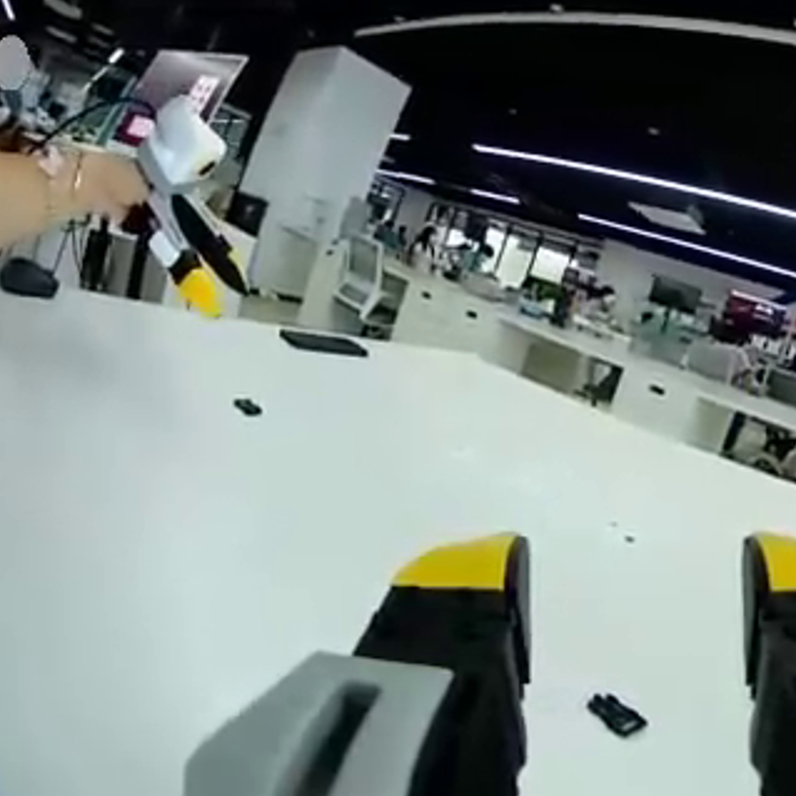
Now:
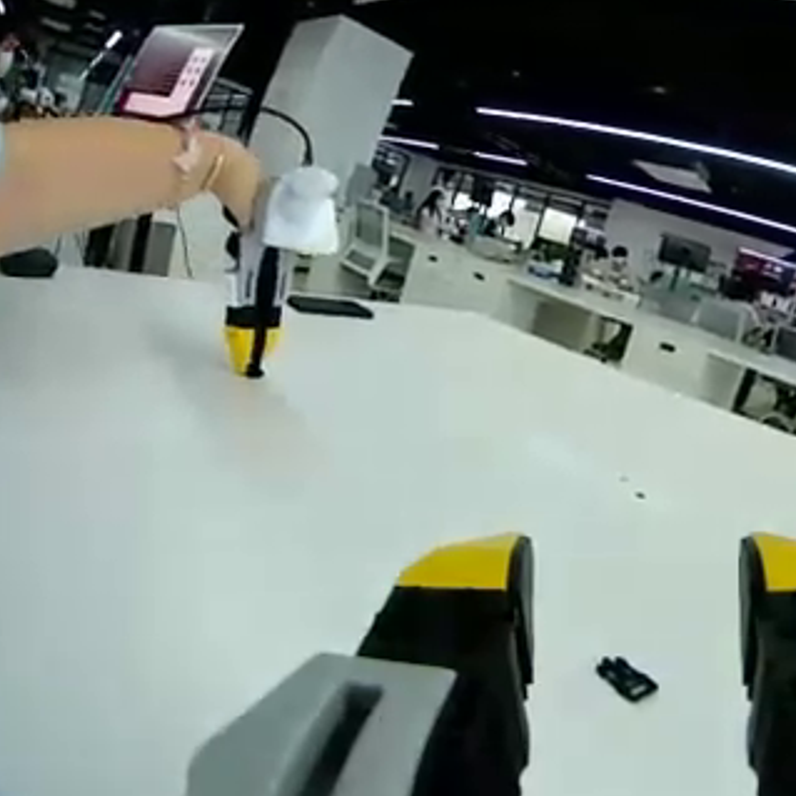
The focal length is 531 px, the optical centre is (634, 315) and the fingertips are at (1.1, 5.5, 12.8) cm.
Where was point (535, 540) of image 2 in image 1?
[532, 540]
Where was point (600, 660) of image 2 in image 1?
[591, 696]
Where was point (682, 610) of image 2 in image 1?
[675, 643]
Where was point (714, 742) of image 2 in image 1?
[706, 772]
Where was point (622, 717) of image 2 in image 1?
[614, 750]
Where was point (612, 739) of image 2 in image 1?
[605, 769]
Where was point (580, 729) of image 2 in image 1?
[573, 758]
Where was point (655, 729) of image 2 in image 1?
[647, 760]
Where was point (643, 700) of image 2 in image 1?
[634, 735]
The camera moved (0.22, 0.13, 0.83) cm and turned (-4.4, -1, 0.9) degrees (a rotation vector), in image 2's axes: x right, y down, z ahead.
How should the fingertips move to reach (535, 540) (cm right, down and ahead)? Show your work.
Same point in image 1: (532, 540)
Lens distortion: too large to triangulate
Estimated depth ≈ 35.7 cm
Right of the camera ≈ -7.3 cm
Down from the camera ≈ 16.4 cm
Offset = (right, down, depth) − fingertips = (-7.3, 16.4, 35.7) − (1.1, 5.5, 12.8) = (-8.4, 10.9, 22.9) cm
Between the fingers? no
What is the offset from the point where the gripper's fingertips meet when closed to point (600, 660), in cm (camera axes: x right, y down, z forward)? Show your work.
Same point in image 1: (591, 696)
Lens distortion: too large to triangulate
Estimated depth ≈ 24.7 cm
Right of the camera ≈ -1.9 cm
Down from the camera ≈ 19.0 cm
Offset = (right, down, depth) − fingertips = (-1.9, 19.0, 24.7) − (1.1, 5.5, 12.8) = (-3.0, 13.5, 11.9) cm
Between the fingers? no
